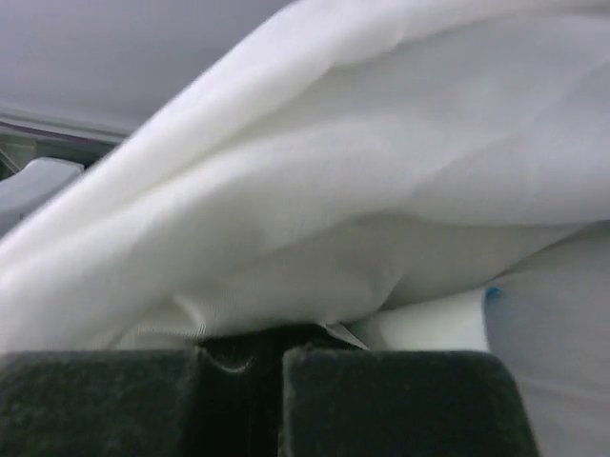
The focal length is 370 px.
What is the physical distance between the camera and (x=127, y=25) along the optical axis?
46.2 centimetres

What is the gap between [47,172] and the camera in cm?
38.4

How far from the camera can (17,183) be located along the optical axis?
0.352 meters

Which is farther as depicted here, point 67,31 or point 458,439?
point 67,31

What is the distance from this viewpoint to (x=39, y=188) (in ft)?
1.147

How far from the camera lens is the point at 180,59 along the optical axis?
0.518m

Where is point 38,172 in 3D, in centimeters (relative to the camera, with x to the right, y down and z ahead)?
(-27.8, -6.0, 38.1)

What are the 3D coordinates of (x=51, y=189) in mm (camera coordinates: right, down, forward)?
(-245, -40, 354)

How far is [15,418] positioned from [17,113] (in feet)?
2.337

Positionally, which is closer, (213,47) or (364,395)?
(364,395)

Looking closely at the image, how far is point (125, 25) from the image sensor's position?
0.462m

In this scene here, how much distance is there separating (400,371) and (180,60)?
1.904ft

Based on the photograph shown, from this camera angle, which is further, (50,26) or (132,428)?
(50,26)

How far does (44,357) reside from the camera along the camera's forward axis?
33 mm

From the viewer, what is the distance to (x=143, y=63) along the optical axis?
514 millimetres

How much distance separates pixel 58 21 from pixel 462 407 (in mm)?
589

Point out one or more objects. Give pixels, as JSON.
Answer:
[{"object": "blue fleck", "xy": [493, 294]}]

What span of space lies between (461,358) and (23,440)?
3.6cm
